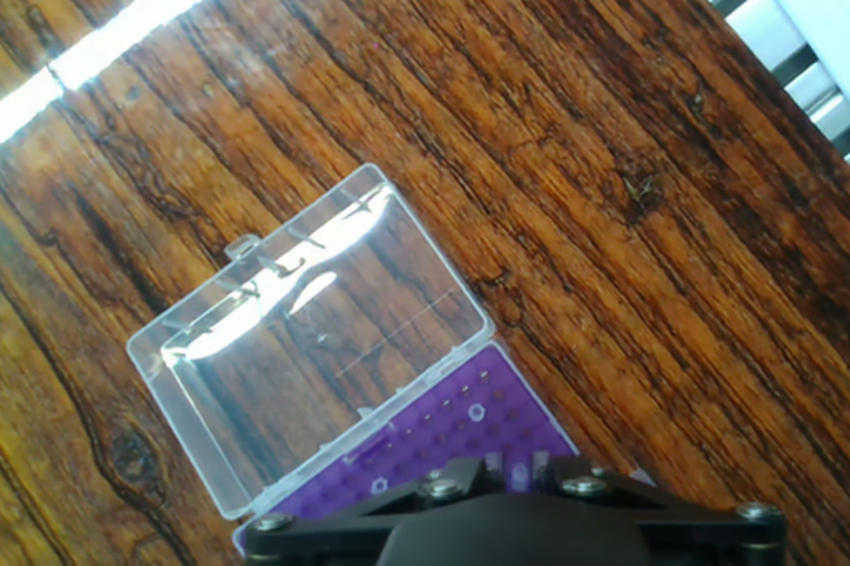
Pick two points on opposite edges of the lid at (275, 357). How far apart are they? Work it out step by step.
True size: about 12.7 cm
Edge pixels: (174, 429), (433, 246)
Apparent size = sqrt((433 - 174)^2 + (429 - 246)^2) = 317 px
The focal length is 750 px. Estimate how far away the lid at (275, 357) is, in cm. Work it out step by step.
Depth = focal length * true size / apparent size = 750 * 12.7 / 317 = 30.0 cm
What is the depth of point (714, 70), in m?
0.326
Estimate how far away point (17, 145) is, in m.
0.329
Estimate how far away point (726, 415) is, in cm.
32.1
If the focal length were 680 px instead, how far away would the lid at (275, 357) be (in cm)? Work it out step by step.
Depth = focal length * true size / apparent size = 680 * 12.7 / 317 = 27.2 cm
